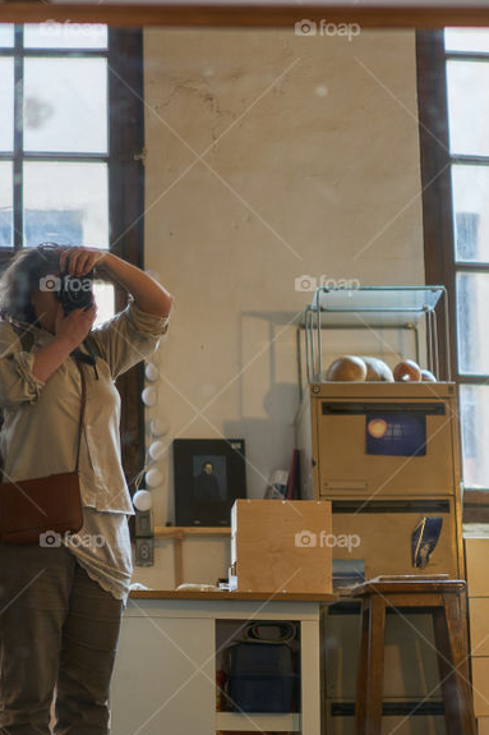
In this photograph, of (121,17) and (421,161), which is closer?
(121,17)

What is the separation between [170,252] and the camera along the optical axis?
461 centimetres

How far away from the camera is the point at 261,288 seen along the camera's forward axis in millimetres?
4645

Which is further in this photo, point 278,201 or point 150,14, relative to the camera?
point 278,201

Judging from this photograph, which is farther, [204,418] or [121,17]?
[204,418]

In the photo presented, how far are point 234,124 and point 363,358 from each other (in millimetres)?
843

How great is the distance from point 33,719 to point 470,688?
1390 millimetres

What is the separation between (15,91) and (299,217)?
104 centimetres

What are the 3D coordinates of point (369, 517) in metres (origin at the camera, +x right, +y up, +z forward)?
(0.36, -0.43, 4.23)

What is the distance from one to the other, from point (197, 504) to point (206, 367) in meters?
0.45

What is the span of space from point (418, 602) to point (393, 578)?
100 millimetres

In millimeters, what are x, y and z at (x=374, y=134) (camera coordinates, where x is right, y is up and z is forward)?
(416, 740, 4743)

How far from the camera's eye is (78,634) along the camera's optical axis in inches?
134

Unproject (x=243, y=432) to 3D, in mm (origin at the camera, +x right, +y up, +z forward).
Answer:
(-4, -203, 4536)

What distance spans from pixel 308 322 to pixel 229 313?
252 millimetres

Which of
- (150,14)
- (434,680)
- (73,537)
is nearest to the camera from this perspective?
(150,14)

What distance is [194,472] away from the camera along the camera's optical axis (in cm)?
443

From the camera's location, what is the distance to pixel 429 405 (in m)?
4.29

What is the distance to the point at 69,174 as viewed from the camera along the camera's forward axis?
438 cm

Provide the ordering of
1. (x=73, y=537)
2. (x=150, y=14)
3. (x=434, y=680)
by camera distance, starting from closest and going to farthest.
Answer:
(x=150, y=14)
(x=73, y=537)
(x=434, y=680)

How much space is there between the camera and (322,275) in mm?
4668

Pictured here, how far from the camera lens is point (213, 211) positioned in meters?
4.66

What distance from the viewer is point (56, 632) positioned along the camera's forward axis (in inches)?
133
